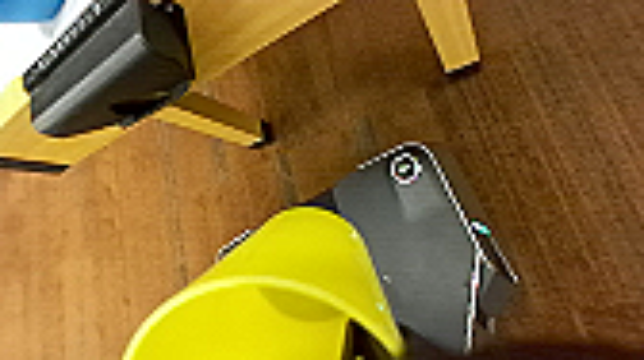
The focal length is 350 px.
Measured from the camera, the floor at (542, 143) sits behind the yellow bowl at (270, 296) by 26 inches.
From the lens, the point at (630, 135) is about 29 inches away.
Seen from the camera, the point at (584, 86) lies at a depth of 30 inches.
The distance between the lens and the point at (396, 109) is 40 inches.
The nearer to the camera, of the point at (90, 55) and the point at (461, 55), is the point at (90, 55).
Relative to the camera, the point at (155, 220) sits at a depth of 63 inches.
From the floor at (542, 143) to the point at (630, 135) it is 6 inches.
